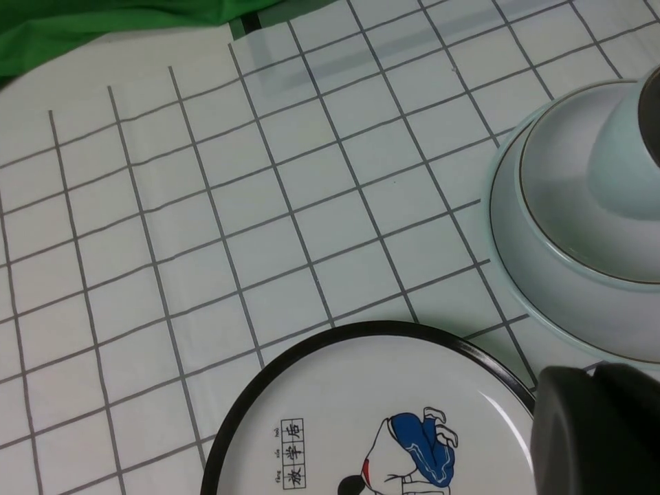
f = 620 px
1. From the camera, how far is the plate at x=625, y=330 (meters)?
0.341 m
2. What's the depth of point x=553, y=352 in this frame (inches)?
13.8 in
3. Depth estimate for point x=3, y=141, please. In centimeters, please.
46.5 cm
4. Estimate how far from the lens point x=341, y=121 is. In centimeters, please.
43.2 cm
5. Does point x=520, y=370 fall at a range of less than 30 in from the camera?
Yes
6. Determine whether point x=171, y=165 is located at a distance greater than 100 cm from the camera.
No
